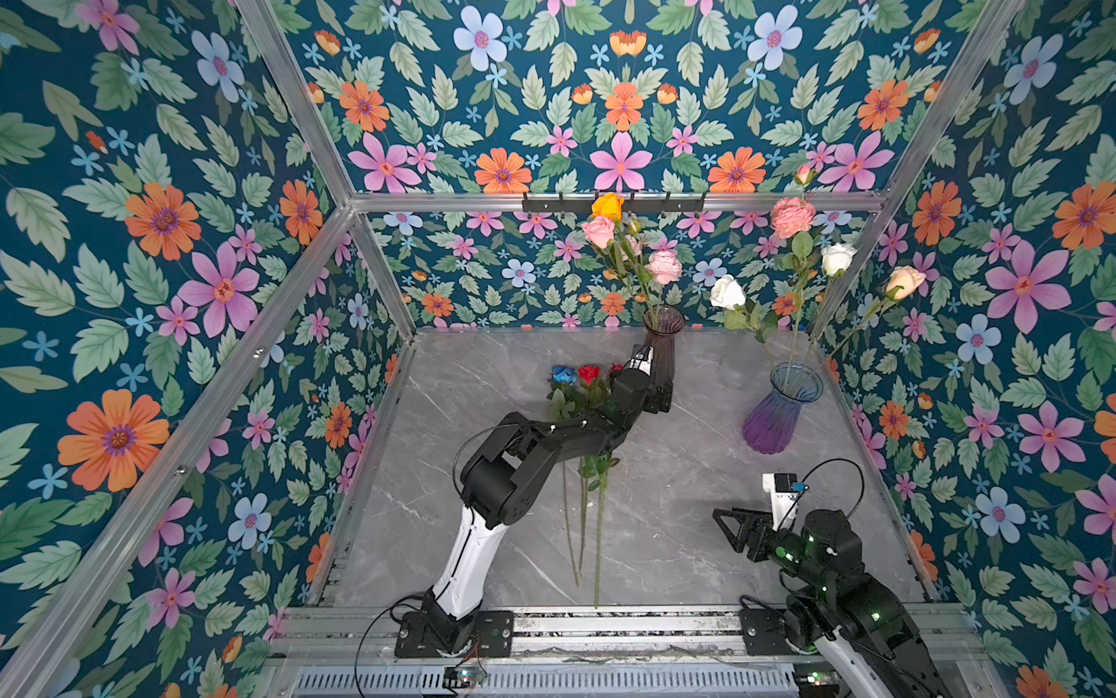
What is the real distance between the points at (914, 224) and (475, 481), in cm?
101.2
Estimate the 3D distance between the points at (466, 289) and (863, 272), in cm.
102.1
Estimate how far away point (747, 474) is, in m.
0.948
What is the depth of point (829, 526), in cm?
59.3
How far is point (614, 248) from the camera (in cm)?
83.2
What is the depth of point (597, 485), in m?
0.927
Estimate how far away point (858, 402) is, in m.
1.078
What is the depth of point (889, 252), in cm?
96.9
